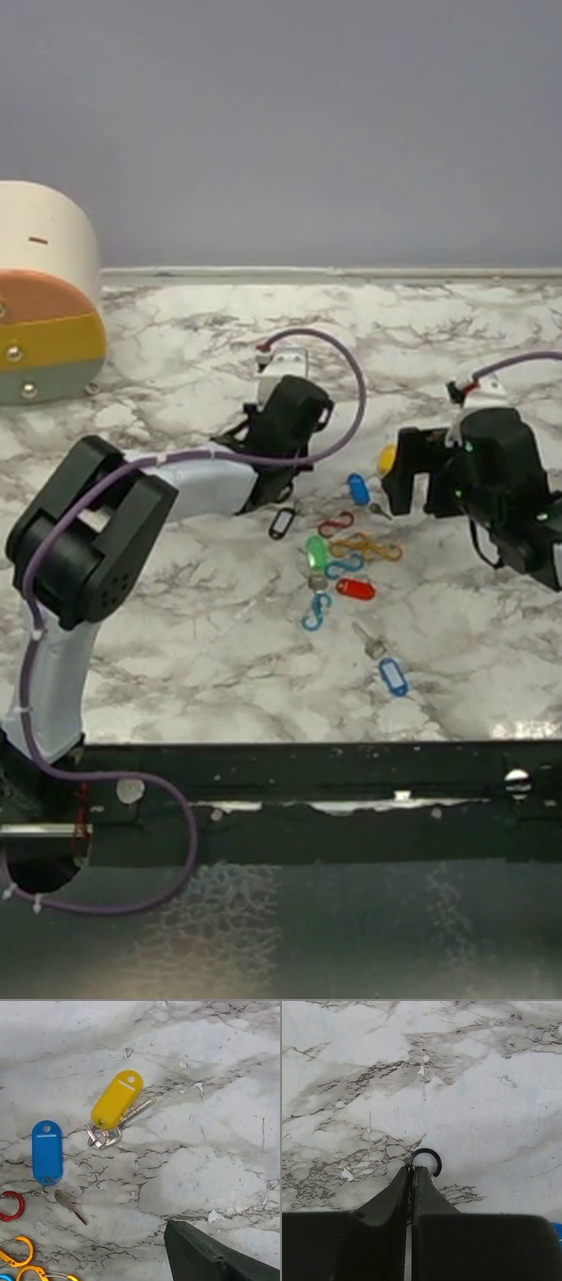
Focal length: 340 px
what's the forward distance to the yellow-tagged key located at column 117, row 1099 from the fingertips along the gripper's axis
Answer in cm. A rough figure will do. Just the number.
12
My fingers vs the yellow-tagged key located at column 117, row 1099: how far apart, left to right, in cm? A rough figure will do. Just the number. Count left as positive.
-3
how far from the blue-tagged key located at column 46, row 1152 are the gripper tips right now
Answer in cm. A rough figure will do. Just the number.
12
